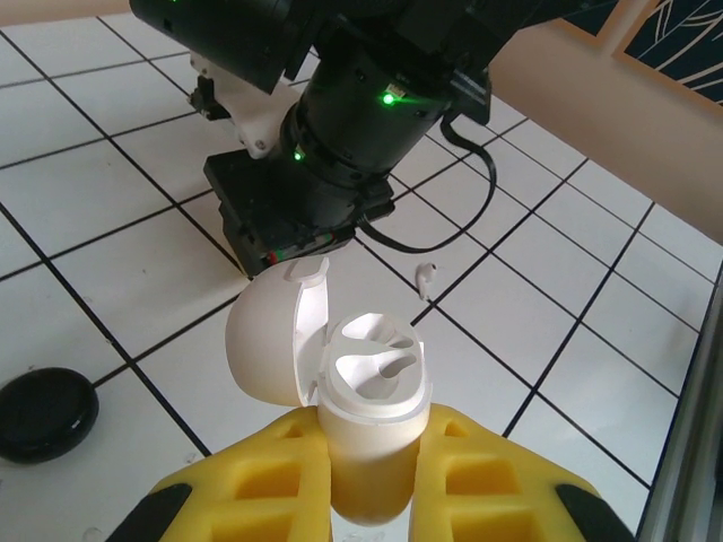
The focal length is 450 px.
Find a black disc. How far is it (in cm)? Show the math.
Pixel: (40, 412)
Edges: (49, 367), (49, 460)
Size in pixels = 460 - 367 = 93 px
True size ≈ 4.9 cm
Distance from the camera = focal length · true size / size in pixels = 450 · 4.9 / 93 = 23.7 cm
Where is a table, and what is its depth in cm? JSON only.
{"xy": [102, 192], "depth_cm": 34.8}
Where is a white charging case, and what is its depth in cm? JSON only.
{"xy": [373, 384], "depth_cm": 8.5}
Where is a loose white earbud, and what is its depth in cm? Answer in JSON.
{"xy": [426, 272], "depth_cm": 37.5}
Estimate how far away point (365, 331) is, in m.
0.098
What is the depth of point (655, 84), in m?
0.574
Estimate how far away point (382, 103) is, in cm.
17.4
